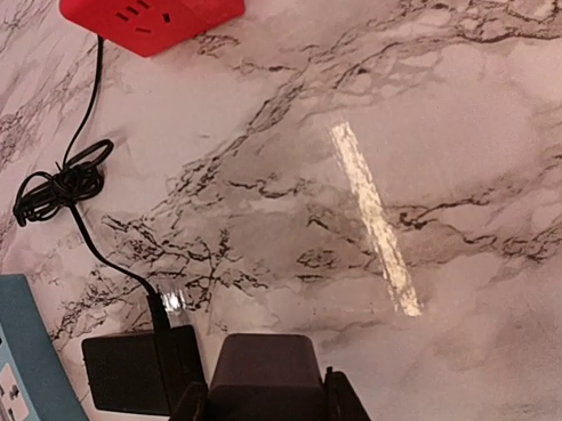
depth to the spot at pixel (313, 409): 8.0 centimeters.
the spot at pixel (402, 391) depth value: 12.3 centimeters.
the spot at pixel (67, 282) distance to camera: 20.1 centimeters.
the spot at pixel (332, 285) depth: 13.7 centimeters.
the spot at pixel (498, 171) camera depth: 11.6 centimeters.
